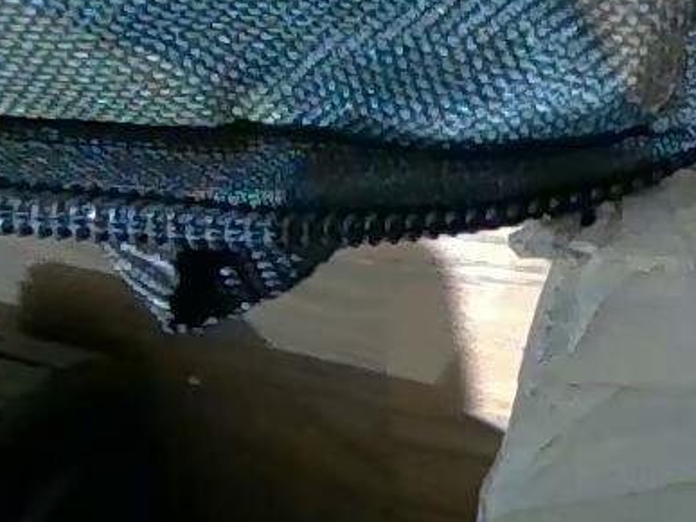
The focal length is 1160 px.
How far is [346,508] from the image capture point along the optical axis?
16.76 inches

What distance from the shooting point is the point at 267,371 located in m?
0.396

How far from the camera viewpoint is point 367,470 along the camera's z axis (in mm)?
410

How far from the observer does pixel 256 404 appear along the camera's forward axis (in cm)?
40.9

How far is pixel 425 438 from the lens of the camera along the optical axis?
1.279ft

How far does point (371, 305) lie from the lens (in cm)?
35.9
